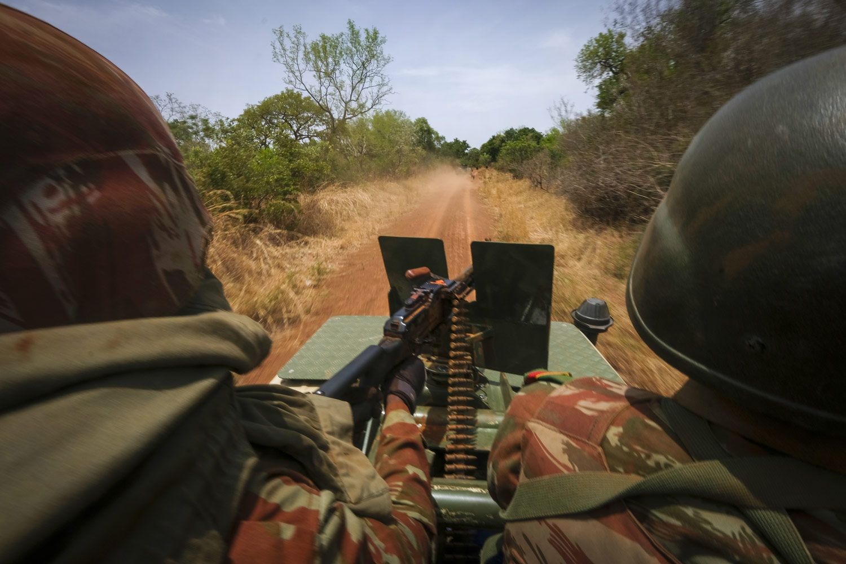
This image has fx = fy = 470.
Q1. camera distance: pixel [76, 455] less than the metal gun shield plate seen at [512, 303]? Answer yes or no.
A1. Yes

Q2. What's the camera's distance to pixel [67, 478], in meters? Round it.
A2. About 0.48 meters from the camera.

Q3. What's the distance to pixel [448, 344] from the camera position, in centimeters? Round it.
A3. The depth is 147 centimeters.

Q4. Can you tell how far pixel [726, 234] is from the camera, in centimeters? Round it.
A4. 66 centimeters.

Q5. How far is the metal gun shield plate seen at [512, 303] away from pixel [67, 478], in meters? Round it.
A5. Around 1.27 meters, point to point.

